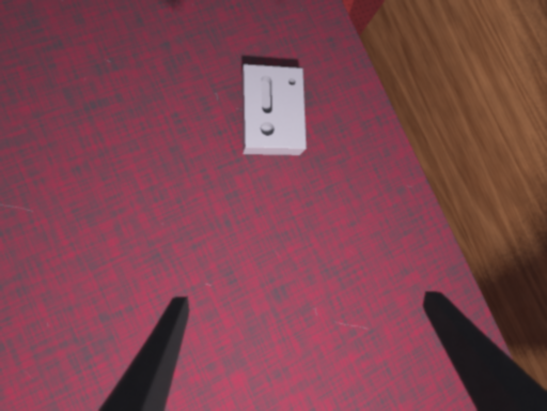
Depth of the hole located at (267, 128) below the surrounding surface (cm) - 1.2 centimetres
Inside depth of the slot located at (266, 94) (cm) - 1.3 centimetres
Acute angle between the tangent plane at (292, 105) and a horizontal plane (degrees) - 0°
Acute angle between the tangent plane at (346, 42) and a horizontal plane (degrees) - 0°
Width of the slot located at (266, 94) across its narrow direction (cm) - 1.2 centimetres
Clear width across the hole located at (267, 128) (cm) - 1.6 centimetres
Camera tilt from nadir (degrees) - 13°
